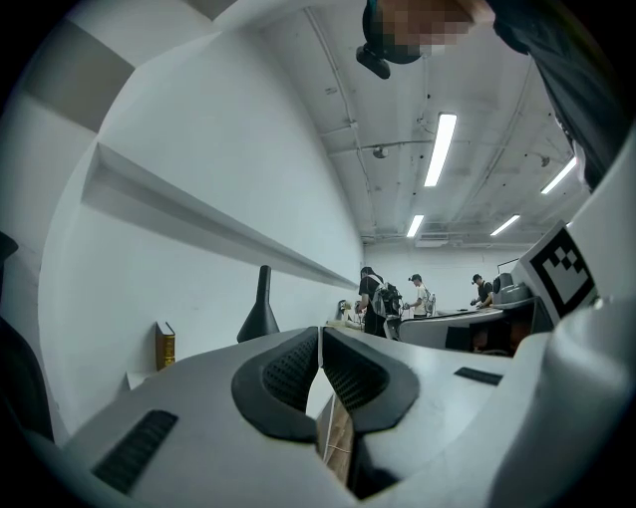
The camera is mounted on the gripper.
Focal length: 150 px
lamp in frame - yep
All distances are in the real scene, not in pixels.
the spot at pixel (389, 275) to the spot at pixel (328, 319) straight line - 3.25 m
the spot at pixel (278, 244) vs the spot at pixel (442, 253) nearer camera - the spot at pixel (278, 244)
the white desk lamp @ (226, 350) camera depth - white desk lamp not found
